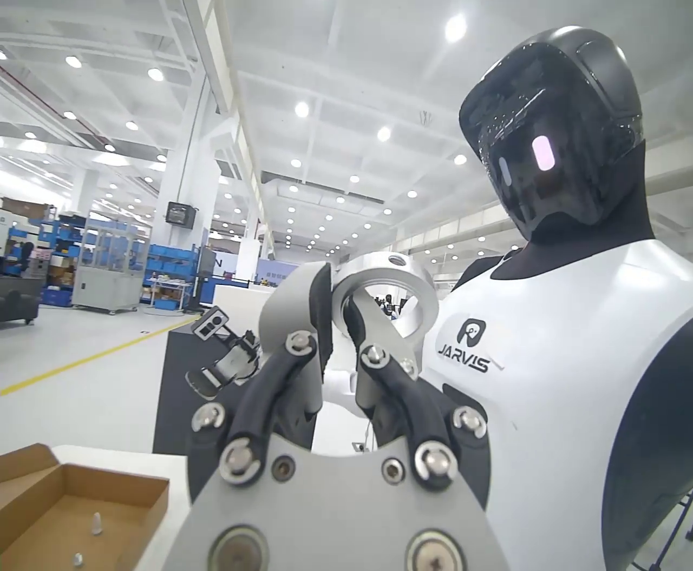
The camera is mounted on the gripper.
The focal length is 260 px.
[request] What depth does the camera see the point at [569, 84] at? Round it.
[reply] Approximately 0.22 m.
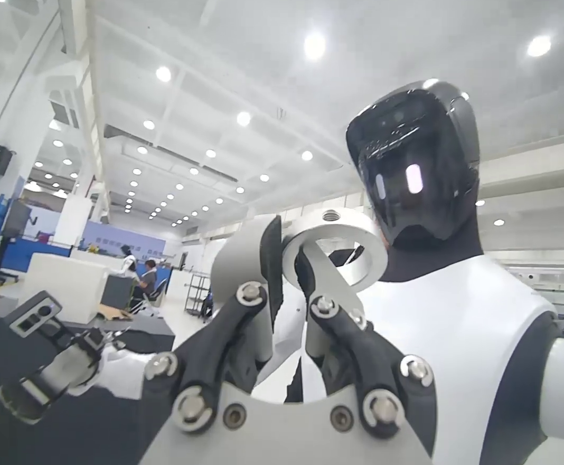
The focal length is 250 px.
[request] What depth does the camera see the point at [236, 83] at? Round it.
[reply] Approximately 4.51 m.
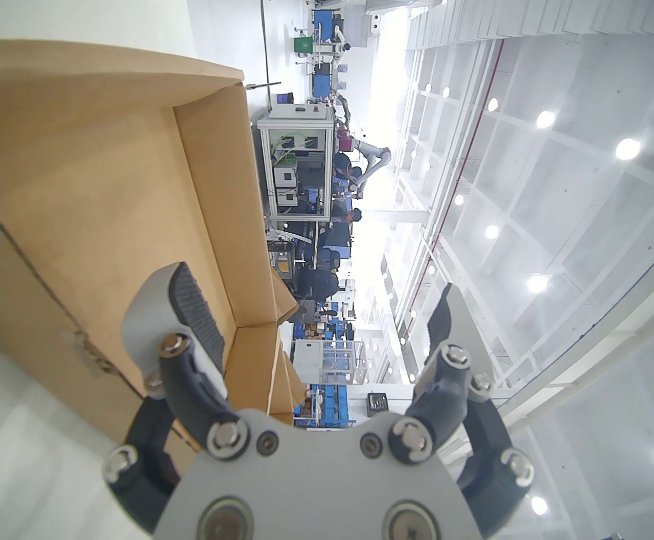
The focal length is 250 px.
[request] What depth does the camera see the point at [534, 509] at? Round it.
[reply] Approximately 2.08 m.
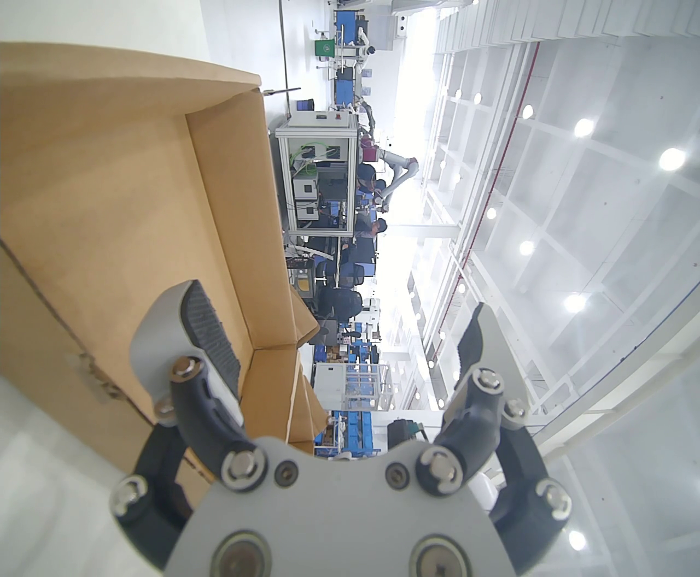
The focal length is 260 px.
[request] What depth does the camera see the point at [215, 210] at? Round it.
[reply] Approximately 0.25 m.
